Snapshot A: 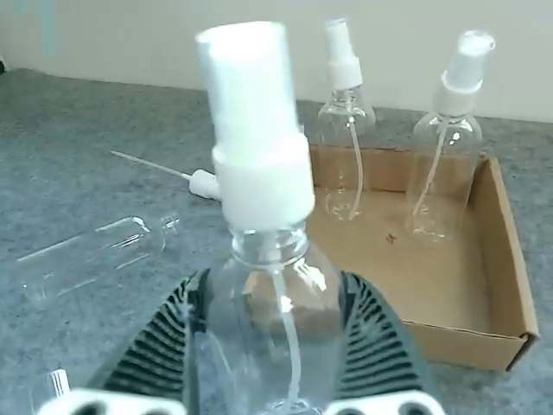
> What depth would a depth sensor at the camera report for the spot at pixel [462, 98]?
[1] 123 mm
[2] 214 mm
[2]
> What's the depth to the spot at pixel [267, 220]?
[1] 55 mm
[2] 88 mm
[2]
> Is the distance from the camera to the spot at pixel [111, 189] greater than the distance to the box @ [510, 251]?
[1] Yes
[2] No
[1]
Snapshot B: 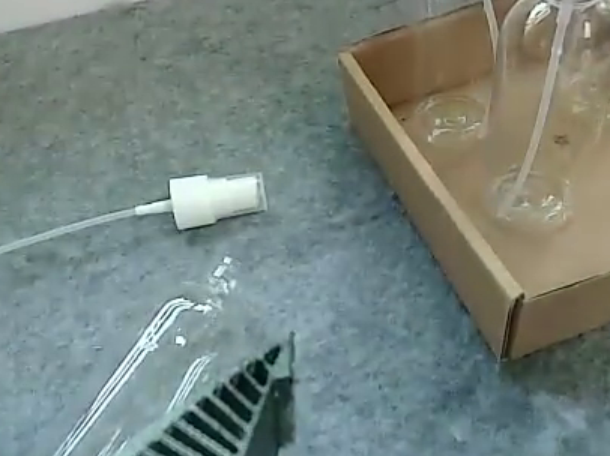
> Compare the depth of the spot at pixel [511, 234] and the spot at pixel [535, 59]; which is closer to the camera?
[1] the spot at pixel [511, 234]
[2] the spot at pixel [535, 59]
[2]
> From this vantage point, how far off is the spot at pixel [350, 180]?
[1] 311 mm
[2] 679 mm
[1]
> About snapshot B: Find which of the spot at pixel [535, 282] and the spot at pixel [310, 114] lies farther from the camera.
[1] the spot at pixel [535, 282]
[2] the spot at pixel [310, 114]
[2]
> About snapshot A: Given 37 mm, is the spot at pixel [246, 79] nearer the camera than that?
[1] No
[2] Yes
[1]
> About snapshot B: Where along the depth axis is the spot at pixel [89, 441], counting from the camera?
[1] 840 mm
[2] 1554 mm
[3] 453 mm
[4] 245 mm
[4]
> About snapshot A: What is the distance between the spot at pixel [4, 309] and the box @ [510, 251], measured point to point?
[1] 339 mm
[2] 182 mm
[1]
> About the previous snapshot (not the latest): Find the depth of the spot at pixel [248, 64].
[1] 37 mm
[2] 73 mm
[2]
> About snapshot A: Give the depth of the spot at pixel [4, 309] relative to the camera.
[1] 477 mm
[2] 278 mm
[2]
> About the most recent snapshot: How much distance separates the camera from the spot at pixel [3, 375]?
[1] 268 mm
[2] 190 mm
[1]
